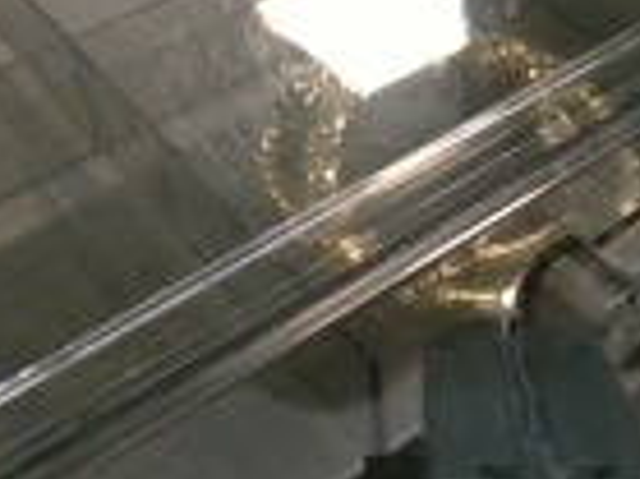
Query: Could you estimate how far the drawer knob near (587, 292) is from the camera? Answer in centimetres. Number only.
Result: 9.4
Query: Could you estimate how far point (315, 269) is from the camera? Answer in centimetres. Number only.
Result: 9.0
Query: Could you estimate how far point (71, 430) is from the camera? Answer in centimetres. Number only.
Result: 8.1
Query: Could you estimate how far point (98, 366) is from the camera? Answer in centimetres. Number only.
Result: 8.3
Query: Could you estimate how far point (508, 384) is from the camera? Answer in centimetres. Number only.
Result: 9.2
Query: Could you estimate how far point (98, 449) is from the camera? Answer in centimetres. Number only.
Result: 8.2
